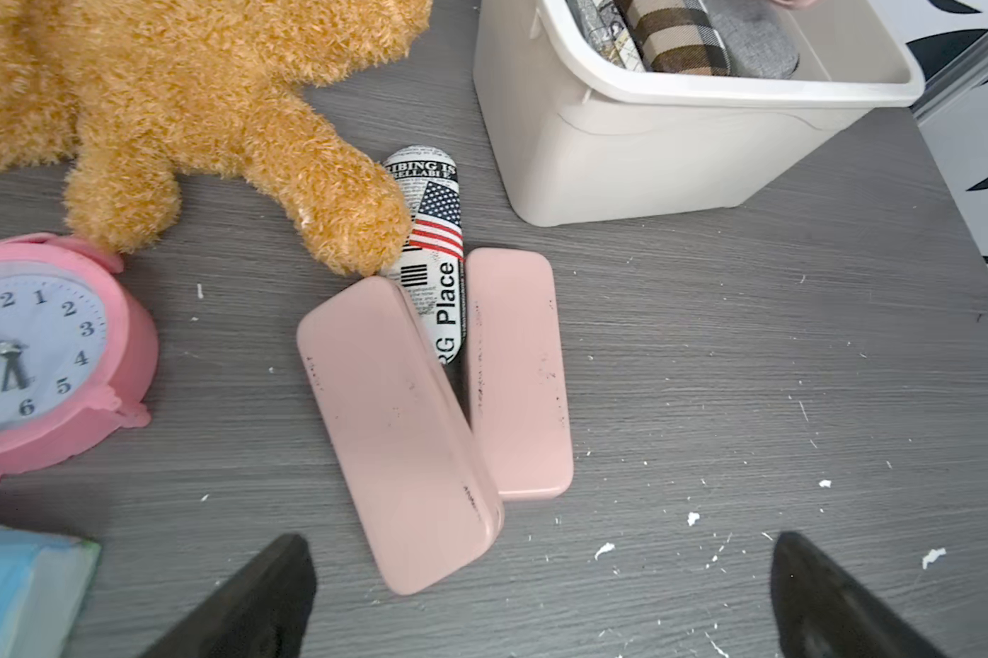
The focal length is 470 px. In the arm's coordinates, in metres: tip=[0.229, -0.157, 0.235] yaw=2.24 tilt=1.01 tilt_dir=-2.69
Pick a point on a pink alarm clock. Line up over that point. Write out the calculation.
Pink alarm clock: pixel (0, 359)
Going straight down, the gripper lands at: (415, 570)
Error right in the image ≈ -0.206 m
Error up in the image ≈ 0.084 m
Image right, in the arm's axes = (cos(yaw), sin(yaw)) = (cos(2.24), sin(2.24)) = (-0.620, 0.784)
Image up, in the arm's axes = (-sin(yaw), cos(yaw)) = (-0.784, -0.620)
Move = error right × image right + error up × image up = -0.206 × (-0.620, 0.784) + 0.084 × (-0.784, -0.620) = (0.062, -0.214) m
New position = tip + move = (0.229, -0.157) + (0.062, -0.214) = (0.291, -0.371) m
Length of the move = √(0.062² + (-0.214)²) = 0.223 m
Lined up before moving (within 0.02 m)? 0.223 ≥ 0.02, so no
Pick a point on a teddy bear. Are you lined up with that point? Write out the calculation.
Teddy bear: pixel (14, 53)
Going straight down, the gripper lands at: (415, 570)
Error right in the image ≈ -0.233 m
Error up in the image ≈ 0.218 m
Image right, in the arm's axes = (cos(yaw), sin(yaw)) = (cos(2.24), sin(2.24)) = (-0.620, 0.784)
Image up, in the arm's axes = (-sin(yaw), cos(yaw)) = (-0.784, -0.620)
Move = error right × image right + error up × image up = -0.233 × (-0.620, 0.784) + 0.218 × (-0.784, -0.620) = (-0.026, -0.318) m
New position = tip + move = (0.229, -0.157) + (-0.026, -0.318) = (0.203, -0.475) m
Length of the move = √((-0.026)² + (-0.318)²) = 0.319 m
Lined up (within 0.02 m)? 0.319 ≥ 0.02, so no
